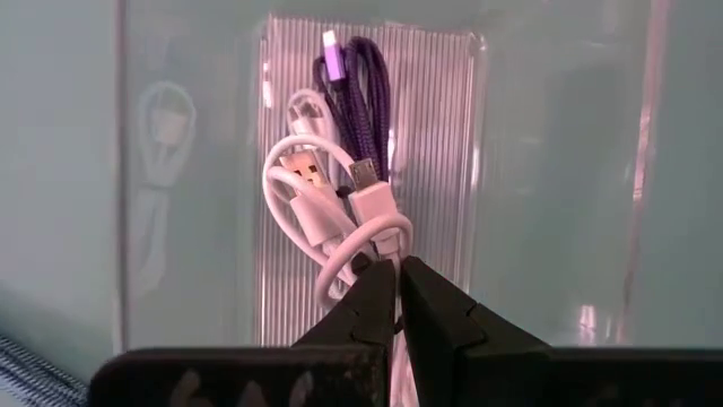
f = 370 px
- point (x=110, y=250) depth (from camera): 196 millimetres
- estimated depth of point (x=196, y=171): 196 millimetres
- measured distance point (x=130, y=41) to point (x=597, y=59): 256 millimetres
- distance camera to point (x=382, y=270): 93 millimetres
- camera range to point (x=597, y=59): 209 millimetres
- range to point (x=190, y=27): 188 millimetres
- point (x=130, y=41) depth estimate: 186 millimetres
